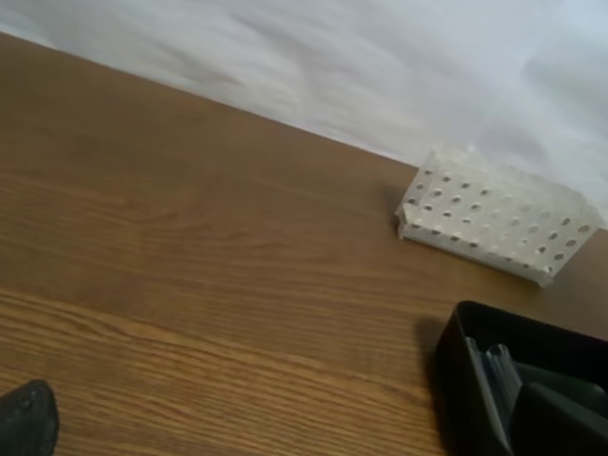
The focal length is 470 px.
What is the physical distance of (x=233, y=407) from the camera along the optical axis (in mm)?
272

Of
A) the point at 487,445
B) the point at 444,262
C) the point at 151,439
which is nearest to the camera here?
the point at 151,439

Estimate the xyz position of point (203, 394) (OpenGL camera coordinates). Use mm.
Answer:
(-60, -99, -271)

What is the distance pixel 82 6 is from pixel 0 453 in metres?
0.589

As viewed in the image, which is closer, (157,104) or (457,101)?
(157,104)

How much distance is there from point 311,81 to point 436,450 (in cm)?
44.8

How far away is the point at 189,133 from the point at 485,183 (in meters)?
0.313

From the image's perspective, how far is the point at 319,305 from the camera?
369 mm

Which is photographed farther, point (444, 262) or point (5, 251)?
point (444, 262)

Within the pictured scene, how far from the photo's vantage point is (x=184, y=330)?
0.303 m

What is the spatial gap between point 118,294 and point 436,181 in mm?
308

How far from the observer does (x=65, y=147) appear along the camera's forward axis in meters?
0.413

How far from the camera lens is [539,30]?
1.830 feet

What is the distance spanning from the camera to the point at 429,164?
468 millimetres

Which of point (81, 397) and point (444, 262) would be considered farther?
point (444, 262)

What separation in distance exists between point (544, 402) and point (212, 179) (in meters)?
0.402

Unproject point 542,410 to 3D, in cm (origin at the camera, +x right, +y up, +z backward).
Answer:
(4.3, -3.3, -8.5)

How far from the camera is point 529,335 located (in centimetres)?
37.8

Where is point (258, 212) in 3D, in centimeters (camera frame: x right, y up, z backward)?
(-4.4, 1.5, -44.0)

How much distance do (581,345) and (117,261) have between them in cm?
37.2

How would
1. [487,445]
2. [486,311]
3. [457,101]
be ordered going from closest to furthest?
1. [487,445]
2. [486,311]
3. [457,101]

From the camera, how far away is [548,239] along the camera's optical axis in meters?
0.494

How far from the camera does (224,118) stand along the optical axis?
572 millimetres
